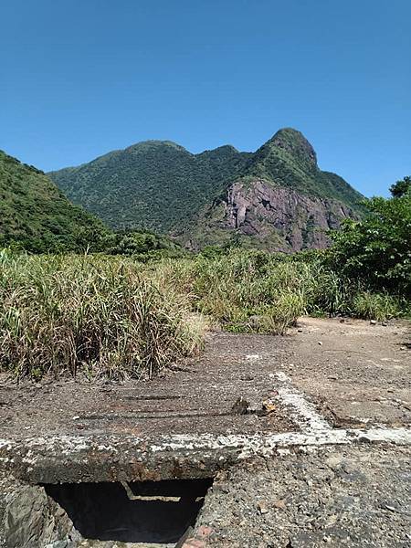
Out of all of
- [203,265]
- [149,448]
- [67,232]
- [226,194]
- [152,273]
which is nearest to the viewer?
[149,448]

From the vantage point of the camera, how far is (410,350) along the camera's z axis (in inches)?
203

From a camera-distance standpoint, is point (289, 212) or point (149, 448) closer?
point (149, 448)

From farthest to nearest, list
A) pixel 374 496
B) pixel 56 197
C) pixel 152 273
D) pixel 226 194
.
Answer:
pixel 226 194, pixel 56 197, pixel 152 273, pixel 374 496

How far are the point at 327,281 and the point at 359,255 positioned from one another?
3.24ft

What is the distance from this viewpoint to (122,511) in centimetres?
314

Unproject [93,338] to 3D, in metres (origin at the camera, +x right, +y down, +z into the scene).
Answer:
(-1.09, 0.63, 4.27)

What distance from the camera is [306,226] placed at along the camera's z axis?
246 feet

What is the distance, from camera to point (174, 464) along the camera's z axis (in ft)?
7.93

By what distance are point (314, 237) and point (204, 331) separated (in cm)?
7082

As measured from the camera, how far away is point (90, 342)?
13.9ft

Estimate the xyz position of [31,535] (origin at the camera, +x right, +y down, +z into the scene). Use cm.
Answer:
(-90, 136, 228)

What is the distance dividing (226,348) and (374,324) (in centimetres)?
309

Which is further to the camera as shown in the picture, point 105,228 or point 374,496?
point 105,228

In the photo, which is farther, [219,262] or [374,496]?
[219,262]

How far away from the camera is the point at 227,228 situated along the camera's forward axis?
224 ft

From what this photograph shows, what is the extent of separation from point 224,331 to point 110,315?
7.71ft

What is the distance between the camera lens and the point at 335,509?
6.60ft

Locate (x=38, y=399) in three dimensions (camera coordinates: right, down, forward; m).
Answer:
(-1.31, 0.98, 3.44)

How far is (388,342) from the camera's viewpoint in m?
5.61

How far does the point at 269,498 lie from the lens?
6.94ft

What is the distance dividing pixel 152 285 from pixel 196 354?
2.90 ft

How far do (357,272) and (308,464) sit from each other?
699cm
